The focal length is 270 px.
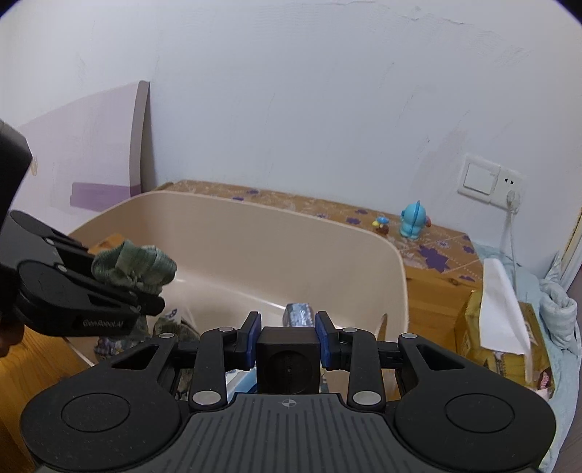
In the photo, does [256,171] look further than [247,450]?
Yes

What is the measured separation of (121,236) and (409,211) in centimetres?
46.3

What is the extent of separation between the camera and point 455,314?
1.040 feet

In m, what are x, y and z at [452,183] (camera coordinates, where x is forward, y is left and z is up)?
(0.491, -0.347, 0.153)

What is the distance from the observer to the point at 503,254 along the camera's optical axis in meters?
0.509

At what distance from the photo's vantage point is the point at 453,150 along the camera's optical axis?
17.94 inches

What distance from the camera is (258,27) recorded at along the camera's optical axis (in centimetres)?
42.8

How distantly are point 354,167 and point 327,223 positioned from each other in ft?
1.156

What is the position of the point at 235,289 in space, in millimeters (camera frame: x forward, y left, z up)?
(326, 66, -41)

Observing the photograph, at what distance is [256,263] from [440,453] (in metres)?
0.273

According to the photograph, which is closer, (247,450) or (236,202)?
(247,450)

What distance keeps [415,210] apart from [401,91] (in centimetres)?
24.2

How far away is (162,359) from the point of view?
0.233 ft

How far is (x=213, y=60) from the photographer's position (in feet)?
1.619

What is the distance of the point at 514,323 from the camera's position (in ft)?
0.653

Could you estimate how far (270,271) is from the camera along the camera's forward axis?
0.977 ft

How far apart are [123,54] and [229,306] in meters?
0.797

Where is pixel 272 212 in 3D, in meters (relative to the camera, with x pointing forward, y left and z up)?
(0.265, 0.017, 0.043)

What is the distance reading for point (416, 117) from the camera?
17.71 inches

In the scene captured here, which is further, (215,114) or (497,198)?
(215,114)

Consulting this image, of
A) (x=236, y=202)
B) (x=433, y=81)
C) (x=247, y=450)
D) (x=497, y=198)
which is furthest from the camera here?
(x=497, y=198)

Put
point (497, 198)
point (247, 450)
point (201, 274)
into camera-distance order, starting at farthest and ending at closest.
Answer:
point (497, 198), point (201, 274), point (247, 450)

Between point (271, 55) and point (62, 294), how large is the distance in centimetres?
57.4
